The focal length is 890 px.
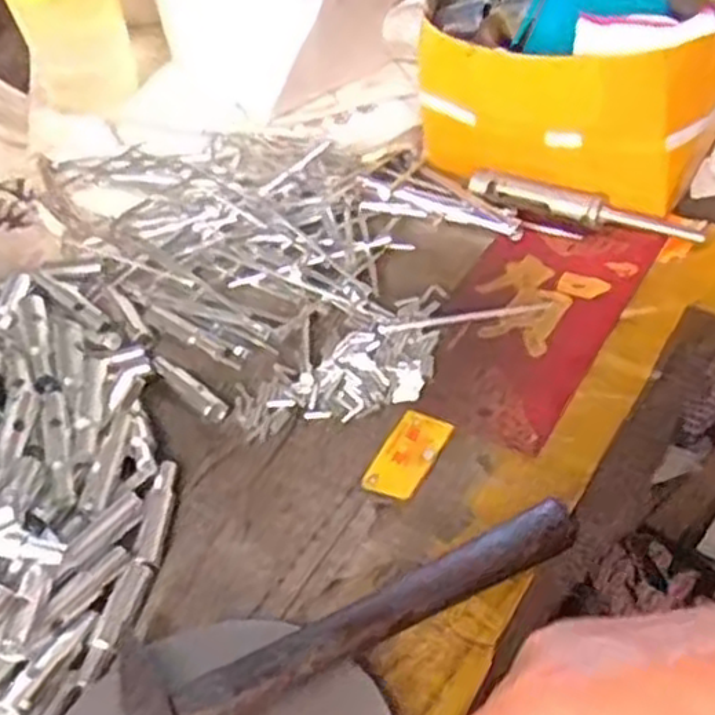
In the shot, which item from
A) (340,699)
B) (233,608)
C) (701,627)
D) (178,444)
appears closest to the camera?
(701,627)

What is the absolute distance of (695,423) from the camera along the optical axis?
0.742 meters

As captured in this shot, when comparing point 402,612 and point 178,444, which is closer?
point 402,612

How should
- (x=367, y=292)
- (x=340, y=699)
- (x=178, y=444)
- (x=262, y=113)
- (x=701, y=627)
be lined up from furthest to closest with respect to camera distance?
1. (x=262, y=113)
2. (x=367, y=292)
3. (x=178, y=444)
4. (x=340, y=699)
5. (x=701, y=627)

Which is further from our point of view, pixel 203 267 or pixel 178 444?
pixel 203 267

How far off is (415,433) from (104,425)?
0.443 feet

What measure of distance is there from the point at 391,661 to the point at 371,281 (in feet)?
0.695

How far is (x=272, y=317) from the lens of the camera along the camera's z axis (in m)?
0.472

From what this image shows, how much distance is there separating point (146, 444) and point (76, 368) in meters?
0.052

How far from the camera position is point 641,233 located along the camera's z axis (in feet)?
1.530

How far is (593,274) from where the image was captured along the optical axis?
0.455m

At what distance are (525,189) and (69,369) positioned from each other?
255mm

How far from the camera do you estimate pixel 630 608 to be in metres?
0.425

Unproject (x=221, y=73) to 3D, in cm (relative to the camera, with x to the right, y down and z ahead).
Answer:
(-8.9, -19.1, 63.3)

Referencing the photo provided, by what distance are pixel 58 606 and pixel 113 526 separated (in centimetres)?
3.6

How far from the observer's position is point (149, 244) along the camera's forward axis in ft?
1.678

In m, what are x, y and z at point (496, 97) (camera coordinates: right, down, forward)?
(0.074, -0.136, 0.467)

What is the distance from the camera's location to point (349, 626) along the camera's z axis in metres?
0.319

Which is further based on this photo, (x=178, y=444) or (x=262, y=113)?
(x=262, y=113)

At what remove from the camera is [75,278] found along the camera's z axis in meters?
0.507

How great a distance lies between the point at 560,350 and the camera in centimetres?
42.1

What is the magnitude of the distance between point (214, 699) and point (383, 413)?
153mm

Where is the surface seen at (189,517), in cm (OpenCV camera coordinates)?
(-7.0, 6.9, 39.2)
